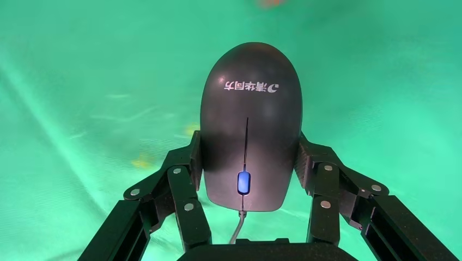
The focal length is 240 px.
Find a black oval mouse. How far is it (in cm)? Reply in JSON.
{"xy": [250, 106], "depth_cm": 12.7}
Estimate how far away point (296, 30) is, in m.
0.22
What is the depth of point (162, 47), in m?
0.22
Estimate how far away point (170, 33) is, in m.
0.22
